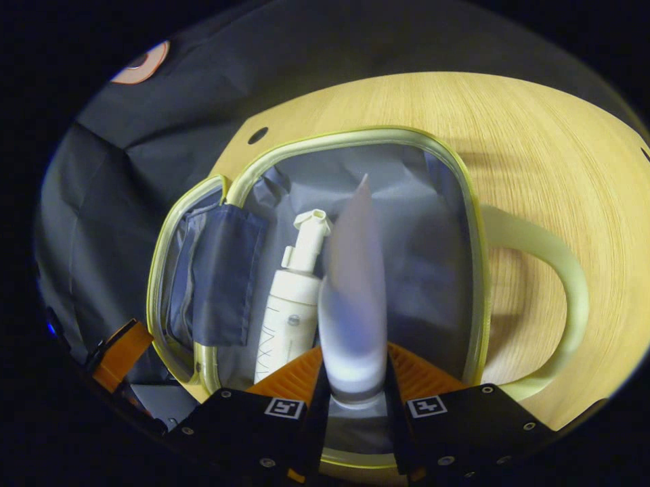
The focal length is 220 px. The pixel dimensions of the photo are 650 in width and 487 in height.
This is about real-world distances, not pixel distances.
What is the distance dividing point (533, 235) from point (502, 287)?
5.6cm

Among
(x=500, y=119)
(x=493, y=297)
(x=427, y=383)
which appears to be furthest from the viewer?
(x=500, y=119)

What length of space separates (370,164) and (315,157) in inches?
2.03

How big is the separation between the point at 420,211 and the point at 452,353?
0.420 ft

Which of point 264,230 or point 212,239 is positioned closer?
point 212,239

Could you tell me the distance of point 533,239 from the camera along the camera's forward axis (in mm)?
110

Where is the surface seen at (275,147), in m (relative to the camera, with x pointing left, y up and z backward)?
(0.051, 0.108, -0.195)

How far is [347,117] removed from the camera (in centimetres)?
26.5

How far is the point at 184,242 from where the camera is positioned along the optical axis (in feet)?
1.062

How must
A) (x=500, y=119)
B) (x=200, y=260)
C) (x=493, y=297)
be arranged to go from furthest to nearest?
(x=200, y=260)
(x=500, y=119)
(x=493, y=297)

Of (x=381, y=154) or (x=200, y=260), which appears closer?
(x=381, y=154)

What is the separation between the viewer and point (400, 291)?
0.155 metres

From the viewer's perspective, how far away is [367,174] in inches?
7.00

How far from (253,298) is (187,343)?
183 millimetres

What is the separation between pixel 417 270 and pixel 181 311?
1.053 feet

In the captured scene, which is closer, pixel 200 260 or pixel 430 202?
pixel 430 202

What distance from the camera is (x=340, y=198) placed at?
0.679ft

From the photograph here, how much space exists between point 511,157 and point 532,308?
15.6 centimetres

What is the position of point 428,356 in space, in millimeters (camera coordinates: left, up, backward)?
(-73, -94, -126)

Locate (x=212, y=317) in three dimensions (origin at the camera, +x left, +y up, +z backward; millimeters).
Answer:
(105, -75, -171)

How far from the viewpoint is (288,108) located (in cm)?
37.4

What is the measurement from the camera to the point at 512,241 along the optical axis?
118 millimetres

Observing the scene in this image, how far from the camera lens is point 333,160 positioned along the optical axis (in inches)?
7.24
